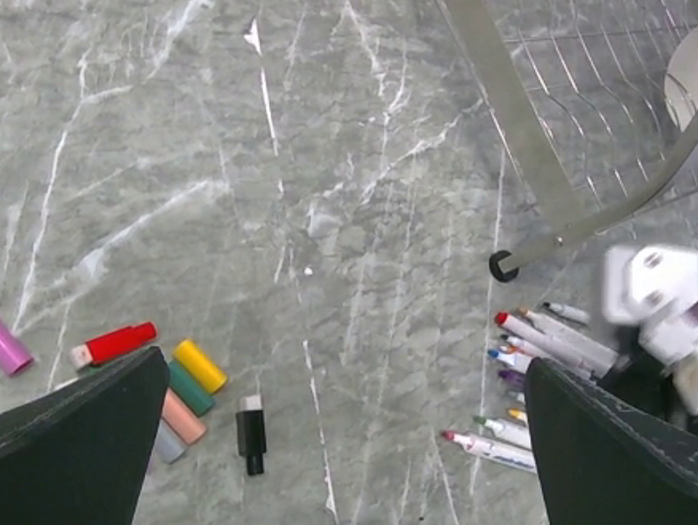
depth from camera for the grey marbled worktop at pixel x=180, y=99 approx. 37.7 centimetres
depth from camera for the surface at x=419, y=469 approx. 37.5 centimetres
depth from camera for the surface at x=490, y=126 approx. 50.1 centimetres
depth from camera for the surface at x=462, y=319 approx. 42.7 centimetres
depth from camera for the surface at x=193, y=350 approx. 32.4 centimetres
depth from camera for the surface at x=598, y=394 approx. 11.4 centimetres
